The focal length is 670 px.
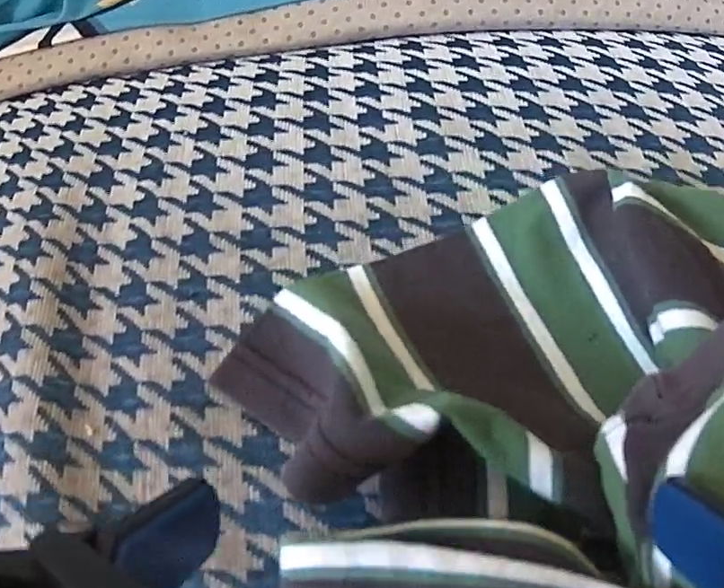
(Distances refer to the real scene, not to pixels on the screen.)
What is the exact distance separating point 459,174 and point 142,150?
148 mm

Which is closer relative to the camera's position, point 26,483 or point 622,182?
point 26,483

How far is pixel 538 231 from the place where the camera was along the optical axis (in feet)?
0.795

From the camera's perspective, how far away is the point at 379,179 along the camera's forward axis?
0.277m

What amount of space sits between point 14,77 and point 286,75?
6.47 inches

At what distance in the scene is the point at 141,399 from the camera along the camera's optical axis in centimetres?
22.1

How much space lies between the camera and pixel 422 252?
0.804 feet

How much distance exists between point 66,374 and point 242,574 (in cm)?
9.9

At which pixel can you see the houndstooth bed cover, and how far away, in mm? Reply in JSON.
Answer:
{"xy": [79, 268], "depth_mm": 256}

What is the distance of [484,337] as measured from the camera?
22.5 centimetres

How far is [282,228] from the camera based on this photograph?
26.4 centimetres

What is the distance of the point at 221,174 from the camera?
11.18 inches

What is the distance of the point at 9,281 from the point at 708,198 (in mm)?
287

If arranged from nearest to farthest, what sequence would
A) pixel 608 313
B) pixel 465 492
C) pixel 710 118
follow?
pixel 465 492, pixel 608 313, pixel 710 118

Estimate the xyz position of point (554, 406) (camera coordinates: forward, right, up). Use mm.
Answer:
(207, 62, -36)

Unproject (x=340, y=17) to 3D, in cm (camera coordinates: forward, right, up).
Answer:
(34.5, -1.4, 15.2)

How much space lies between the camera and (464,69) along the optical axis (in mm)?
323
